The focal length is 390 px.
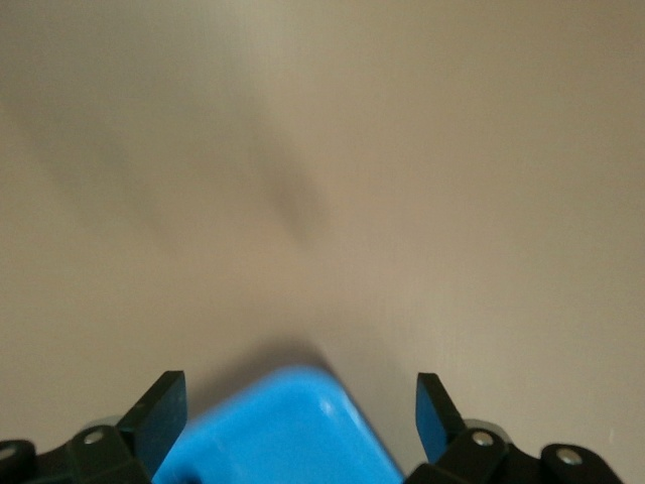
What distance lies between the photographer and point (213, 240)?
0.896 feet

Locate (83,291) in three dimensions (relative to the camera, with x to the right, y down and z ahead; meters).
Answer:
(-0.172, 0.032, 0.275)

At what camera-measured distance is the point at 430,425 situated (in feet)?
0.42

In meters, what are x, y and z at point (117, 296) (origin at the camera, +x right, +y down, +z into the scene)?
(-0.148, 0.036, 0.276)

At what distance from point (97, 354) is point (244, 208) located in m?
0.15

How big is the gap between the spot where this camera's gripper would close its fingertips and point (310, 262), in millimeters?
125

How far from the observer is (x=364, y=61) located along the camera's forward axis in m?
0.26

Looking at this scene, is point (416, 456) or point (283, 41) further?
point (416, 456)

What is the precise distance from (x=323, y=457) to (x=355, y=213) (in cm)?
18.6

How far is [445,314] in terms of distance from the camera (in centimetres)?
28.9

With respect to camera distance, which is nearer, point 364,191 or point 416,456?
point 364,191

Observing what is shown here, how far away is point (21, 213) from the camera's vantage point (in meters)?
0.26

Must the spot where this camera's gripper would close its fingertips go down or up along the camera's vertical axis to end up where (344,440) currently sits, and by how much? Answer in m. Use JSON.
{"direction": "down", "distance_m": 0.084}

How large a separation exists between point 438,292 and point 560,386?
12.7 cm

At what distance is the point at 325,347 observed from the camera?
0.947ft

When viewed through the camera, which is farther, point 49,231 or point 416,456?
point 416,456

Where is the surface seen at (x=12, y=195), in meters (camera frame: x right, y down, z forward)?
(-0.212, -0.035, 0.262)

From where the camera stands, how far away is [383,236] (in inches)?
10.95

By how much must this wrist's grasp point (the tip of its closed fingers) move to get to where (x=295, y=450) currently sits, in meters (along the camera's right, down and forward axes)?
(-0.012, 0.091, 0.128)

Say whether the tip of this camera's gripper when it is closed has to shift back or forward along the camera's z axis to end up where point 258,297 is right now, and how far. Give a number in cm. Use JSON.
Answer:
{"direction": "forward", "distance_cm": 11.7}

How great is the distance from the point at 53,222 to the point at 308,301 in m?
0.18

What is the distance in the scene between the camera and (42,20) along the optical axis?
0.809 feet

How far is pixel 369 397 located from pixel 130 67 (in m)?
0.29

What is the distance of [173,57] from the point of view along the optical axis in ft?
0.83

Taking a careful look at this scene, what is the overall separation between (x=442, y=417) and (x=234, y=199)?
0.20 meters
